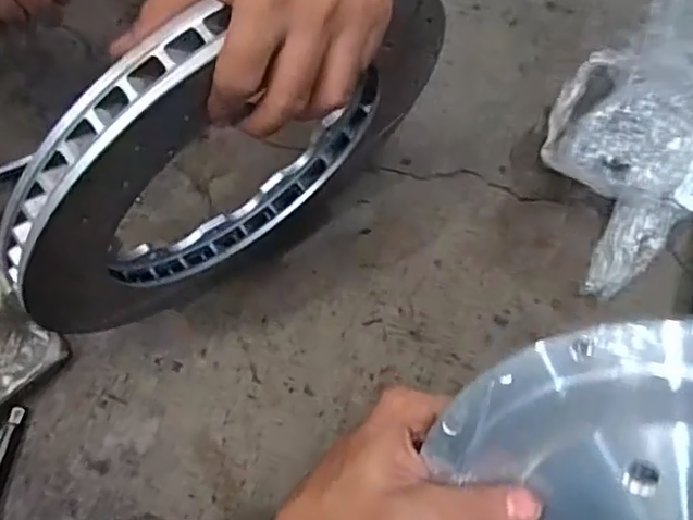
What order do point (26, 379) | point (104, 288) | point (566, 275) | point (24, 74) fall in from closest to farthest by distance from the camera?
point (104, 288) → point (26, 379) → point (566, 275) → point (24, 74)

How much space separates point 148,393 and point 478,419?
1.358 feet

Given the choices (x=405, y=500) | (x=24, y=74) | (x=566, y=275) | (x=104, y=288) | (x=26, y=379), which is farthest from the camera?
(x=24, y=74)

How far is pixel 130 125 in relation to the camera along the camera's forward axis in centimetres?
31.9

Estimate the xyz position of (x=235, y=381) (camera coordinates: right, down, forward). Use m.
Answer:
(-0.112, 0.120, 0.645)

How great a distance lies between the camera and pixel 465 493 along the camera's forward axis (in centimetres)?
32.8

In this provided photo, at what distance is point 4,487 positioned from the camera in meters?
0.605

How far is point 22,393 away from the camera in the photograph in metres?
0.622

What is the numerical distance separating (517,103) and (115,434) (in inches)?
21.64

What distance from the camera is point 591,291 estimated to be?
66.0cm

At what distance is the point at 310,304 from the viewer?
26.33 inches

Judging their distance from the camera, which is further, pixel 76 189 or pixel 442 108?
pixel 442 108

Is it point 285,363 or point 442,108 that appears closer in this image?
point 285,363

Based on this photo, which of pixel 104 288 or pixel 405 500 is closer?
pixel 405 500

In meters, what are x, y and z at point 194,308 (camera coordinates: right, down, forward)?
(-0.158, 0.049, 0.660)

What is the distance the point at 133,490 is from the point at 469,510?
1.313 ft

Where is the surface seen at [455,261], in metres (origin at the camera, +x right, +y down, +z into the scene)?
(0.109, 0.000, 0.688)

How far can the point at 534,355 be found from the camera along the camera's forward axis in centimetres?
30.8

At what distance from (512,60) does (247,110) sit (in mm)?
497

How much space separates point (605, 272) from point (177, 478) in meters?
0.454

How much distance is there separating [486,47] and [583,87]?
0.135 meters

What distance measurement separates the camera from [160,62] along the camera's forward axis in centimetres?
31.9

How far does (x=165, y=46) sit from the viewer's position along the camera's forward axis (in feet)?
1.052
